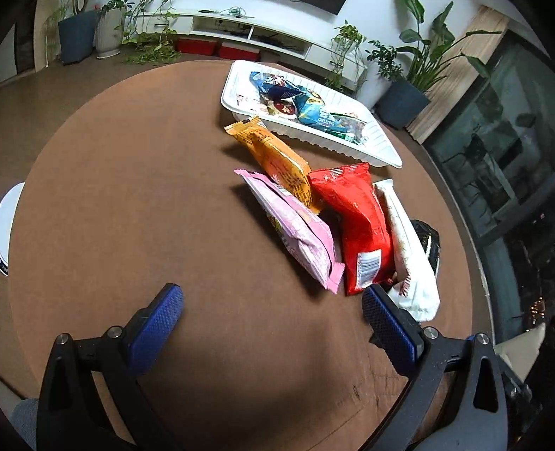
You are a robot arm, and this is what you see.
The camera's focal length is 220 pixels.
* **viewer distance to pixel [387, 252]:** 18.6 centimeters.
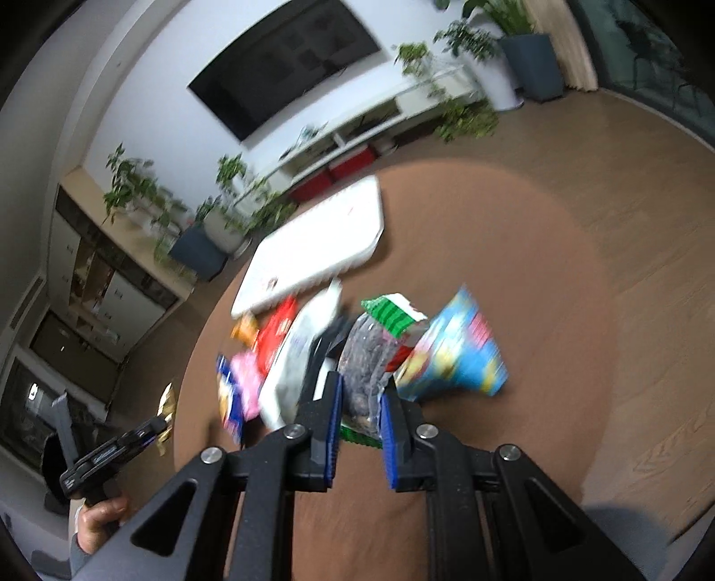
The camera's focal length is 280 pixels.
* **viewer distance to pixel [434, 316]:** 23.3 centimeters.
